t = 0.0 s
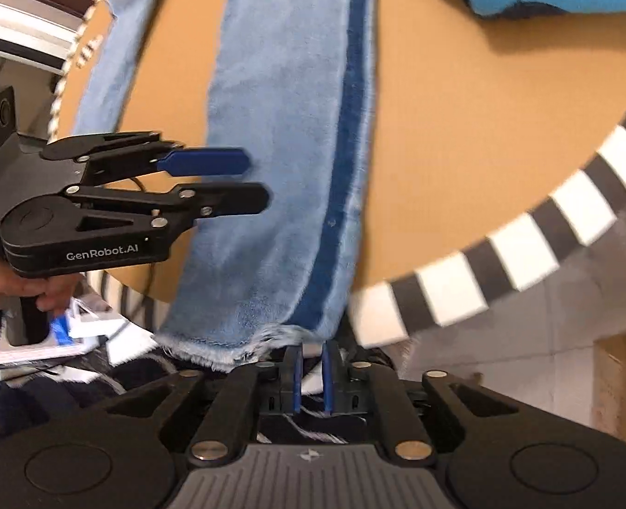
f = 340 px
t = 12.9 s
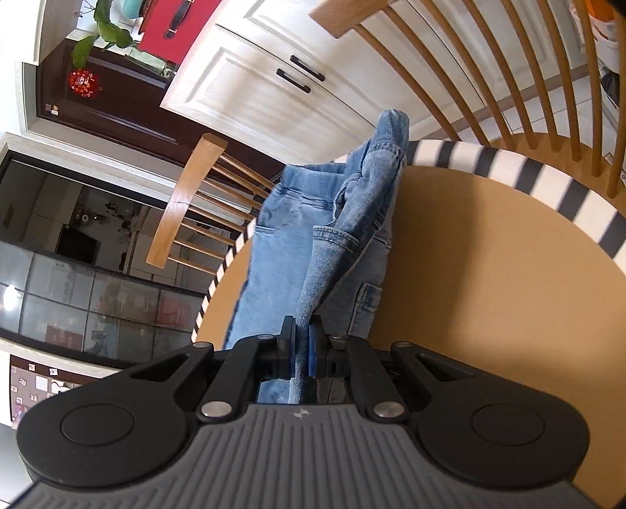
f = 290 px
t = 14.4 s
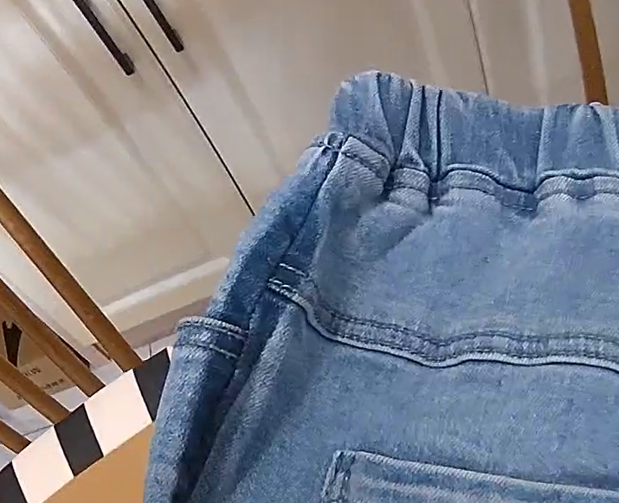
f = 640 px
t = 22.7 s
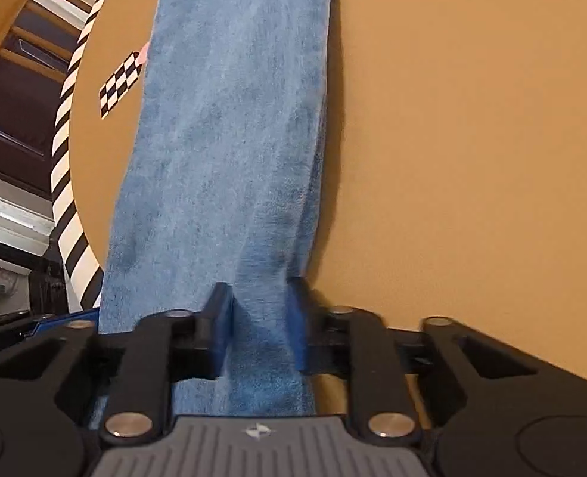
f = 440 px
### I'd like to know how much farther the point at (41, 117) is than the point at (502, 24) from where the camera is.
approx. 158.4 centimetres

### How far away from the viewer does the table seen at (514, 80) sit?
approx. 15.2 centimetres

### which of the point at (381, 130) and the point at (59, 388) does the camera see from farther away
the point at (381, 130)

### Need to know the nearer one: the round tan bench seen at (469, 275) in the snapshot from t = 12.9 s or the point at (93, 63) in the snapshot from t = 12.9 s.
the round tan bench seen at (469, 275) in the snapshot from t = 12.9 s

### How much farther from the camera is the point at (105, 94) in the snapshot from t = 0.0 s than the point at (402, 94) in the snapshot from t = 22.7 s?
17.5 centimetres

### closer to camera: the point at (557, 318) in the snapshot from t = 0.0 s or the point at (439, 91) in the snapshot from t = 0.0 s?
the point at (439, 91) in the snapshot from t = 0.0 s

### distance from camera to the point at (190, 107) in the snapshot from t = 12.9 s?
approx. 96.5 centimetres

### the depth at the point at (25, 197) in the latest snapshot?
approx. 194.3 centimetres

